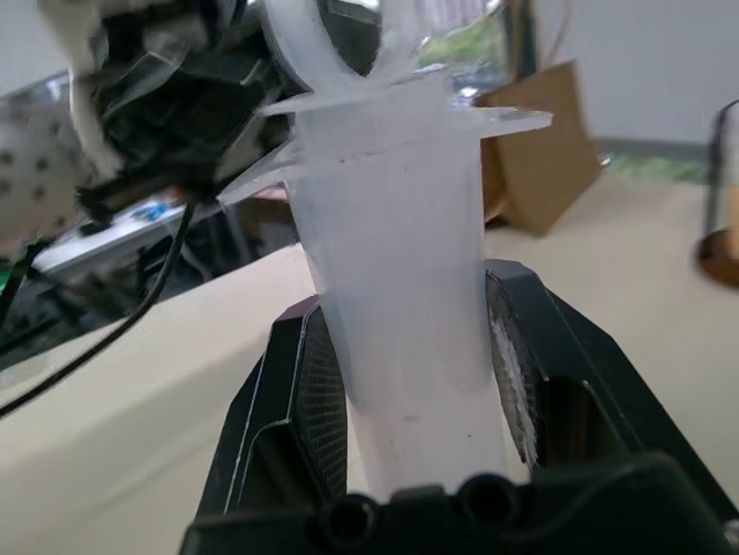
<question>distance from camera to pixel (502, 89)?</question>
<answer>The camera is 44.0 cm from pixel (502, 89).</answer>
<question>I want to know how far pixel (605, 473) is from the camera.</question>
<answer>Approximately 5.7 cm.</answer>
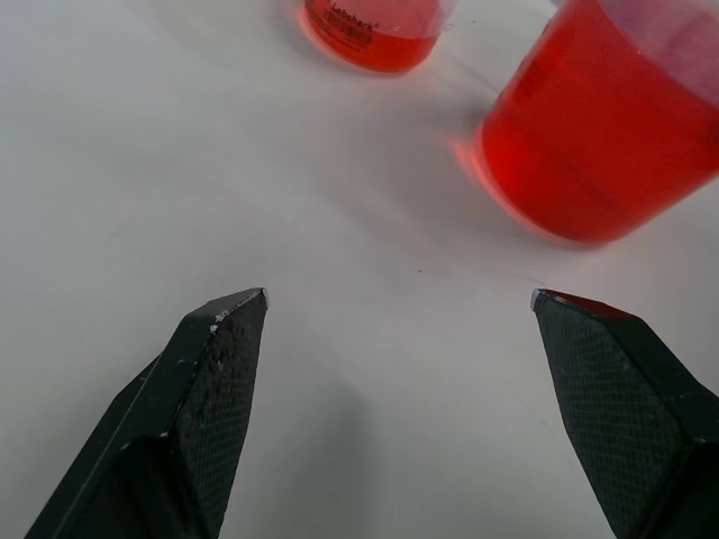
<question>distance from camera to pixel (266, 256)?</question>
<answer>The camera is 13.5 cm from pixel (266, 256).</answer>
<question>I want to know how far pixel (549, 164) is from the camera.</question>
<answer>Approximately 16.4 cm.</answer>
